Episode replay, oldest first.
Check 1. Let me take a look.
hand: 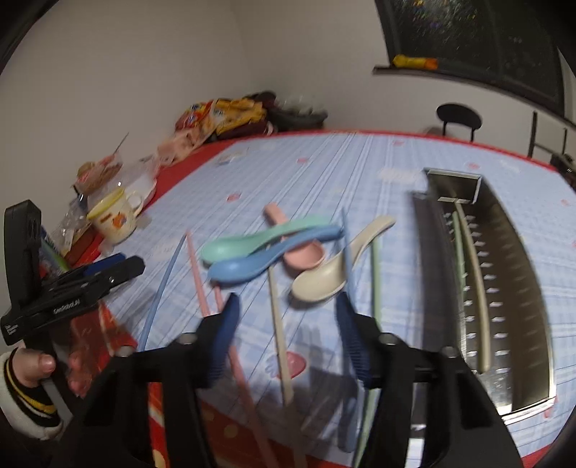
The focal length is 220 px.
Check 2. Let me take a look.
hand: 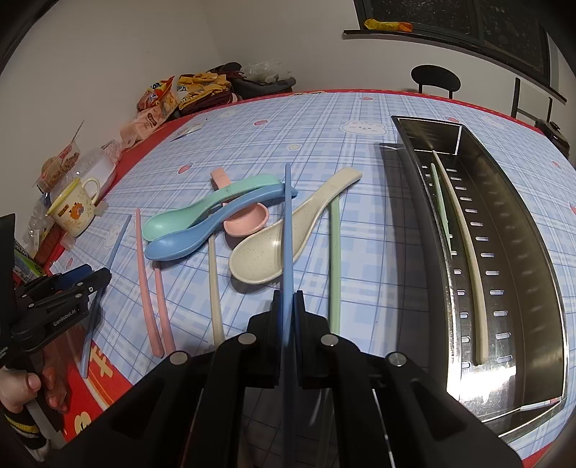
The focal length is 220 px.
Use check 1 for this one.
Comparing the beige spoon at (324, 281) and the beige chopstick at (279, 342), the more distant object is the beige spoon.
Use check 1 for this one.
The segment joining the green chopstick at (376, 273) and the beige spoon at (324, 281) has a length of 5.0cm.
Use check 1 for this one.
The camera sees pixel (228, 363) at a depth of 15.7cm.
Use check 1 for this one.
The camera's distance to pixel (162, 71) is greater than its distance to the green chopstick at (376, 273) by 44.2cm.
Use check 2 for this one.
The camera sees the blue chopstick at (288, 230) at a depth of 15.2cm.
